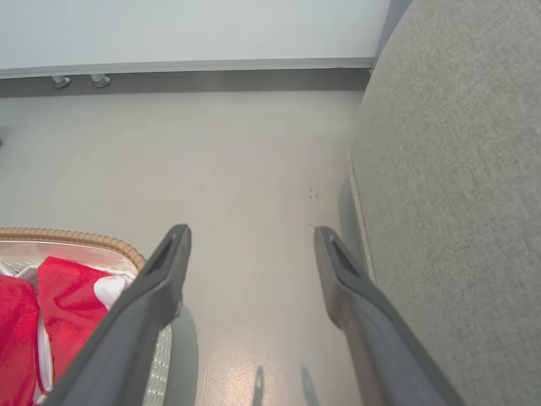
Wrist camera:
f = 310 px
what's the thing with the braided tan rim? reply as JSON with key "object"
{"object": "basket"}
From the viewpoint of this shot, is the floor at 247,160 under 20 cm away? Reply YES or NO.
NO
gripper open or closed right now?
open
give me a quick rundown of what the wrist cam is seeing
The camera looks down past two grey gripper fingers at a smooth, pale grey floor. A basket with a tan rim holding red and white fabric is at the lower left, and a large grey fabric-covered piece fills the right side. A white panel runs across the top.
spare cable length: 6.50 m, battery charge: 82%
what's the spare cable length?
6.50 m
